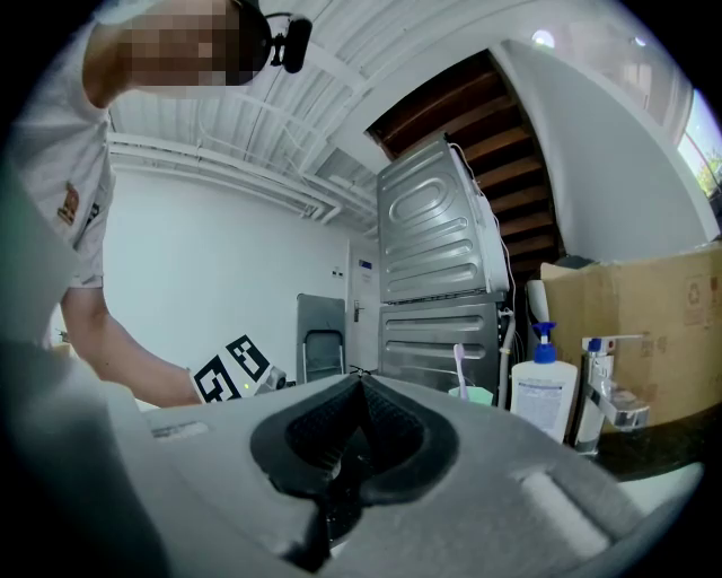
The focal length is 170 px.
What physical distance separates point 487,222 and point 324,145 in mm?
1532

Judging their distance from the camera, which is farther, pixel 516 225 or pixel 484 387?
pixel 516 225

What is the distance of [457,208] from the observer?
0.596m

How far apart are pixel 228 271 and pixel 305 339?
1.110 m

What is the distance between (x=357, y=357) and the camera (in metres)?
2.435

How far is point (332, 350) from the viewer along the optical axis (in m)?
1.973

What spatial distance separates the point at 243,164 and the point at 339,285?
195.0 cm

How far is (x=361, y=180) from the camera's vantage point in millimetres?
2074

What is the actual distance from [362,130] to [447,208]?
126.1cm

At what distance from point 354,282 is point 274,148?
2137mm

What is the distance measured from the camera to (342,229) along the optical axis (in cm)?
275.7

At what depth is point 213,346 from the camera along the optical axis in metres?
1.303

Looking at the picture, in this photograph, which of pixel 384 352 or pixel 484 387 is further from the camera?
pixel 384 352

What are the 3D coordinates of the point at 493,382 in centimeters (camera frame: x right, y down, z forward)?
(41.6, 30.1, 42.0)

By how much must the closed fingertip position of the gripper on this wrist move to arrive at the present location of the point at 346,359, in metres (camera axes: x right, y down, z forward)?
(-0.200, 0.912, 2.061)

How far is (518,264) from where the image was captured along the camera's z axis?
5.810 feet

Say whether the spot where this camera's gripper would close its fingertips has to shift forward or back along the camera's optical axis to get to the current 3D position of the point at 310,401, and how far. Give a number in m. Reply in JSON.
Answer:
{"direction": "back", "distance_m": 0.039}

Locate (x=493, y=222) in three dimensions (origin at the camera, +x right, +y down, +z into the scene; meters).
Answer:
(0.585, -0.288, 0.624)

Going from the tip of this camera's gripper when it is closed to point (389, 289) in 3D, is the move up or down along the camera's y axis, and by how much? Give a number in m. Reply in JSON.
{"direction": "up", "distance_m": 0.043}

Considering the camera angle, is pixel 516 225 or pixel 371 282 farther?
pixel 371 282

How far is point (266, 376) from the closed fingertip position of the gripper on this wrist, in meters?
0.140

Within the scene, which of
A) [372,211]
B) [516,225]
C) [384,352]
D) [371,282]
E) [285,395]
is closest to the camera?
[285,395]

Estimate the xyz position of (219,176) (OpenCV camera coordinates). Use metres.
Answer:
(-1.686, -1.306, 1.440)

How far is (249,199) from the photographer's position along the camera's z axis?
178.8 centimetres

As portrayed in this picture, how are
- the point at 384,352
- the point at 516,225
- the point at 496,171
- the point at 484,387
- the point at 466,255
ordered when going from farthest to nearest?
the point at 516,225 > the point at 496,171 > the point at 384,352 > the point at 466,255 > the point at 484,387

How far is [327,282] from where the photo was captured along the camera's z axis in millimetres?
2366

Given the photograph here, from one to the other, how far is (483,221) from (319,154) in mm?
1673
